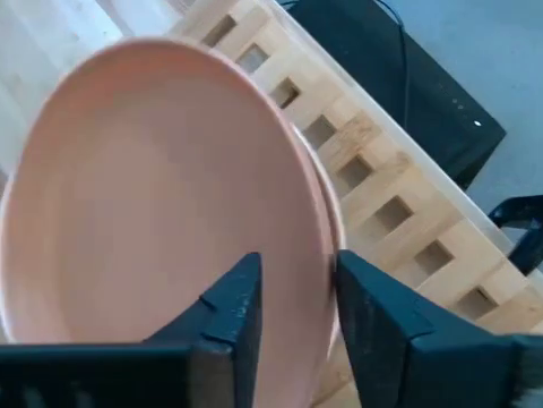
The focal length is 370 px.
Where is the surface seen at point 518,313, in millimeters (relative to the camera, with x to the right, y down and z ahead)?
(109, 48, 162)

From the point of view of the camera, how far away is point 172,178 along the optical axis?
173 mm

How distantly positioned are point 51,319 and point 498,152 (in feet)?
3.900

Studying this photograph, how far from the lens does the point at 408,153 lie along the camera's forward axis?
0.176 m

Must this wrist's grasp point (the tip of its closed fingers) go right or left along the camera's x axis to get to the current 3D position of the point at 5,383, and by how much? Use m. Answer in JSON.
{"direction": "left", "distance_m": 0.035}

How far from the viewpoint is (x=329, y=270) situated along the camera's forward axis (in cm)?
11.2

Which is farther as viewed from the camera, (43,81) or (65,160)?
(43,81)

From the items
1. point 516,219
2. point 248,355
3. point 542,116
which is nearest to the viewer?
point 248,355

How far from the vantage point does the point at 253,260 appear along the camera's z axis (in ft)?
0.319

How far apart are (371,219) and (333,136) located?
0.147 feet

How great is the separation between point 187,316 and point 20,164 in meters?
0.174

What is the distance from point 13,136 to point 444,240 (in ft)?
1.614

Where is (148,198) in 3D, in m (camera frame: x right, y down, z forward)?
(-0.061, -0.003, 0.181)

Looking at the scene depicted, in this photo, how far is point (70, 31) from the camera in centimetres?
42.8

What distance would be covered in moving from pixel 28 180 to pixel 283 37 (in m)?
0.155

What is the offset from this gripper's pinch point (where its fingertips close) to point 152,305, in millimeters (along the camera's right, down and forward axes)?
(-68, 31, 72)

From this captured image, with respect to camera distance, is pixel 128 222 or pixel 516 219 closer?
pixel 128 222

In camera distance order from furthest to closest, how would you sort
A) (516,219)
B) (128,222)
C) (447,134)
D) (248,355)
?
(447,134) → (516,219) → (128,222) → (248,355)

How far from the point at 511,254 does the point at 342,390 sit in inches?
7.62

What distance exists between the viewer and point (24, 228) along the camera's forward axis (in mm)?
196

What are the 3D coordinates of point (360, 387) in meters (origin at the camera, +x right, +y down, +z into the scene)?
(0.020, 0.042, 0.084)

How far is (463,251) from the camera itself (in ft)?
0.552

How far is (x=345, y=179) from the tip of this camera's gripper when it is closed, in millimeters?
85

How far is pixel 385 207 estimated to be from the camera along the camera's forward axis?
7.04 inches

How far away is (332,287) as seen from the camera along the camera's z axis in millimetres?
112

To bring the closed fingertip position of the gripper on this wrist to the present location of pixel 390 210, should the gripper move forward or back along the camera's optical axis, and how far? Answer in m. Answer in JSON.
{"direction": "forward", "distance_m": 0.069}
